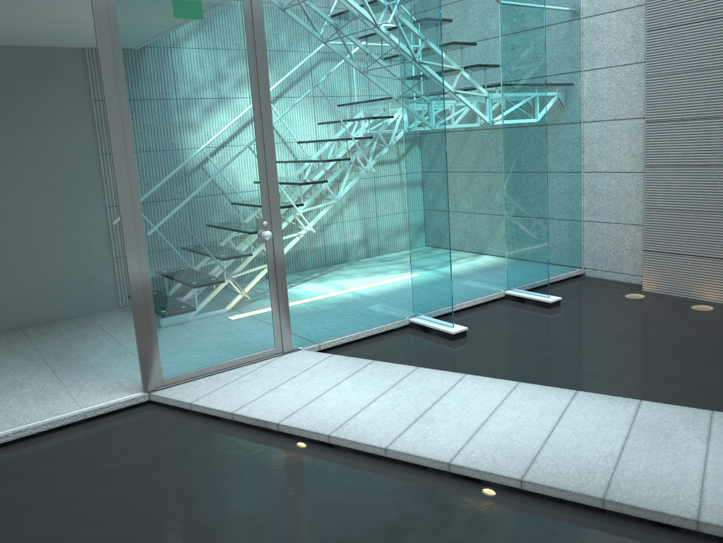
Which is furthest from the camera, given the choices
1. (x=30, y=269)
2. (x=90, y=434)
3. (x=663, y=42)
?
(x=30, y=269)

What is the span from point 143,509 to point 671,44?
4.21 m

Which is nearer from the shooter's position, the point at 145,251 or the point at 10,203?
the point at 145,251

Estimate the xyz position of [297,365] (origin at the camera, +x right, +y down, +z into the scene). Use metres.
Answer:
(-0.35, 0.63, 3.43)

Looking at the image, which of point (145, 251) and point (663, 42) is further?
point (663, 42)

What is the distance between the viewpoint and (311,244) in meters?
3.68

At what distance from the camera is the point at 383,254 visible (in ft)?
13.1

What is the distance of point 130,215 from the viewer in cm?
305

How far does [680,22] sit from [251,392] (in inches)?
143

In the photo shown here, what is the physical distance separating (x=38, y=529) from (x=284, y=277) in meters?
1.77

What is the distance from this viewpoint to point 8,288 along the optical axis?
4.53m

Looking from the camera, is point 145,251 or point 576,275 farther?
point 576,275

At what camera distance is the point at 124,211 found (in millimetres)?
3025

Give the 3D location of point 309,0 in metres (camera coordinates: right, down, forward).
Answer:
(-0.29, -1.40, 3.51)

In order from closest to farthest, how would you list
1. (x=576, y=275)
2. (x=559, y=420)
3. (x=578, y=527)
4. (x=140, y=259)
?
(x=578, y=527) < (x=559, y=420) < (x=140, y=259) < (x=576, y=275)

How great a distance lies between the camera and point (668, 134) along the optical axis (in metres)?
4.35

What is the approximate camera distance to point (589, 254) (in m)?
5.22

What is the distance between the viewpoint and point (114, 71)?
293cm

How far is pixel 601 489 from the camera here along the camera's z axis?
81.8 inches

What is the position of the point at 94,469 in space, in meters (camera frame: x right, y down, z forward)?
(-1.09, 0.90, 2.56)

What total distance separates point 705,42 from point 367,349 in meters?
2.96

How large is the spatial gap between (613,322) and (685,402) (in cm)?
122

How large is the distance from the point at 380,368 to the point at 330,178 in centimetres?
116
